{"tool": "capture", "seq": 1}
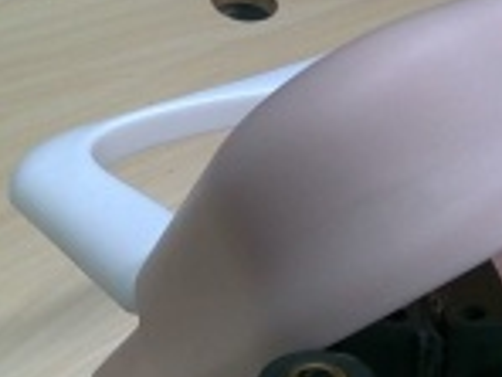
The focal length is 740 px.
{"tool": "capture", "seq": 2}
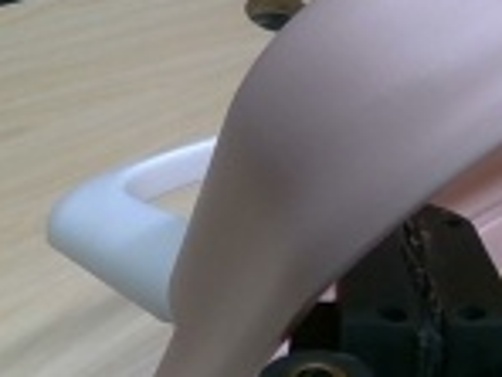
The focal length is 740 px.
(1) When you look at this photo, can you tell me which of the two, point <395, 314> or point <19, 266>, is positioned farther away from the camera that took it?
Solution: Point <19, 266>, it's more distant.
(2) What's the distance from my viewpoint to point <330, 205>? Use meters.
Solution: Roughly 0.075 meters from the viewpoint.
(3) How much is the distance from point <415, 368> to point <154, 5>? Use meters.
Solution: About 0.489 meters apart.
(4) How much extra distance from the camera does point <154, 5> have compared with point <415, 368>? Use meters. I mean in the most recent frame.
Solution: By about 0.458 meters.
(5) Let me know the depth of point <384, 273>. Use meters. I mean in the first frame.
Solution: Depth: 0.075 meters.
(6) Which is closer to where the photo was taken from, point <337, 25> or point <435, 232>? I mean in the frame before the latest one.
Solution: The closer one is point <435, 232>.
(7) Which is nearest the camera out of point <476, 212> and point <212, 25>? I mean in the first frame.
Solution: The nearer one is point <476, 212>.
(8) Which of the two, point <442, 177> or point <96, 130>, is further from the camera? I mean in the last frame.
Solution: I think point <96, 130>.
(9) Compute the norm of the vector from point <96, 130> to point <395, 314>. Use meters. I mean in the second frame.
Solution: My estimate is 0.382 meters.
